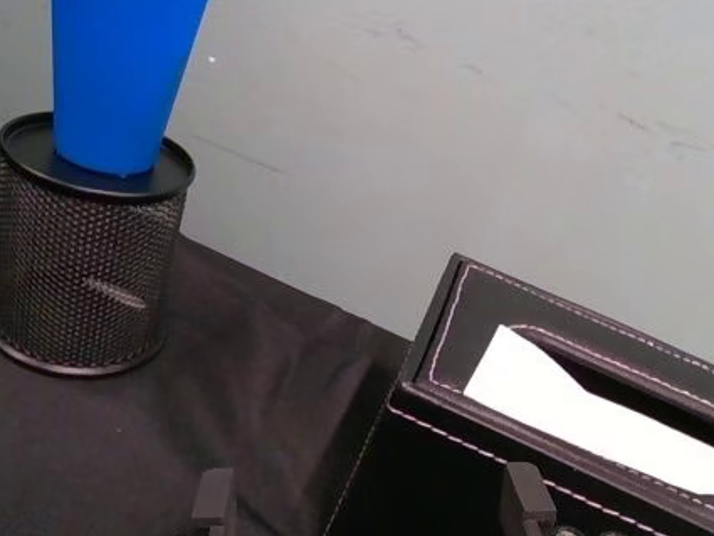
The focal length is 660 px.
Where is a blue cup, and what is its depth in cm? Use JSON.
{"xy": [128, 10], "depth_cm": 24.2}
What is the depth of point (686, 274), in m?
0.65
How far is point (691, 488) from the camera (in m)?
0.20
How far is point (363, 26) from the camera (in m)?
0.65
